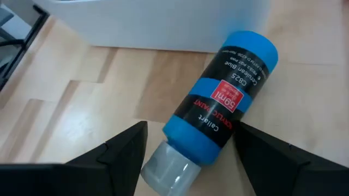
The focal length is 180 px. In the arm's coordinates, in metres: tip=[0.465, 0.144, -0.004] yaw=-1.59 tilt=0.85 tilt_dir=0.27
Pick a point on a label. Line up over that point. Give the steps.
Label: at (228, 135)
Where the gripper would land: (192, 128)
Offset right in the picture ≈ 0.021 m
Offset up in the picture ≈ -0.009 m
Picture right, in the arm's axes = (cos(yaw), sin(yaw)) = (cos(-1.59), sin(-1.59)) = (-0.019, -1.000)
Picture up, in the arm's axes = (-sin(yaw), cos(yaw)) = (1.000, -0.019)
Move = offset right × picture right + offset up × picture up = 0.021 × (-0.019, -1.000) + (-0.009) × (1.000, -0.019) = (-0.009, -0.021) m
Goal = tip + move = (0.465, 0.144) + (-0.009, -0.021) = (0.456, 0.123) m
Length of the move = √((-0.009)² + (-0.021)²) = 0.023 m
Lined up before the move (within 0.02 m)? 0.023 ≥ 0.02, so no
